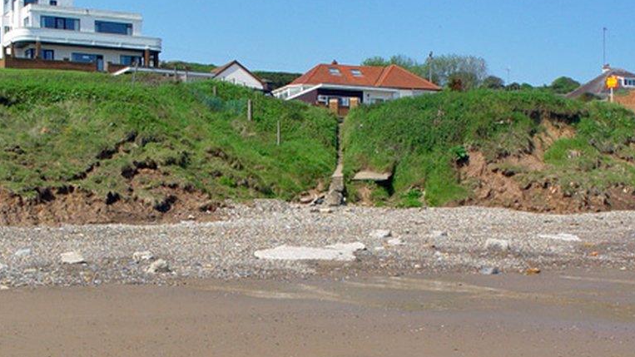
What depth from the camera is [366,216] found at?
27167 mm

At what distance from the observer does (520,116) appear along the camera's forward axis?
3602cm

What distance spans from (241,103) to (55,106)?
774 cm

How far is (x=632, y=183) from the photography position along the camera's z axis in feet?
106

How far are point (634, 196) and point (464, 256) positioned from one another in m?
14.7

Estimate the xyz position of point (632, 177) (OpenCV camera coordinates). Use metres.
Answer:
(11.13, -0.03, 33.01)

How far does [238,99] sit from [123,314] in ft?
85.8

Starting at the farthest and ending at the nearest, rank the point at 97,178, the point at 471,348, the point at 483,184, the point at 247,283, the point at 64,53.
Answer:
1. the point at 64,53
2. the point at 483,184
3. the point at 97,178
4. the point at 247,283
5. the point at 471,348

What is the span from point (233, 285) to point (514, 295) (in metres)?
4.63

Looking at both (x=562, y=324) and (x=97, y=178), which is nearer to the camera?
(x=562, y=324)

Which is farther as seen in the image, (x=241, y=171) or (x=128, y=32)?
(x=128, y=32)

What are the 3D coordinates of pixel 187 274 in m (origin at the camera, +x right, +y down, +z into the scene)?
(-2.27, 1.67, 16.31)

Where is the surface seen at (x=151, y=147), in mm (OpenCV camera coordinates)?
(-5462, -1016, 30744)

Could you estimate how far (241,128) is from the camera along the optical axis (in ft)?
118

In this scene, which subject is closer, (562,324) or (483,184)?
(562,324)

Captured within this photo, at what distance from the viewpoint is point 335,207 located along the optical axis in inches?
1174

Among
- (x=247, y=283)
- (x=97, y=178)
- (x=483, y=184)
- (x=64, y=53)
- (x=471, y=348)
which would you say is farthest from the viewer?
(x=64, y=53)

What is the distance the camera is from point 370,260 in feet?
60.8

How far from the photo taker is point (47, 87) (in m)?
34.1

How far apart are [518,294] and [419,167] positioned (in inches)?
711

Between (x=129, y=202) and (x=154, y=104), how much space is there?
9.27 metres

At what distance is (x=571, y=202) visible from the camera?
30667mm

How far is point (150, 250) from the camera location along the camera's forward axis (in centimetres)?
1885
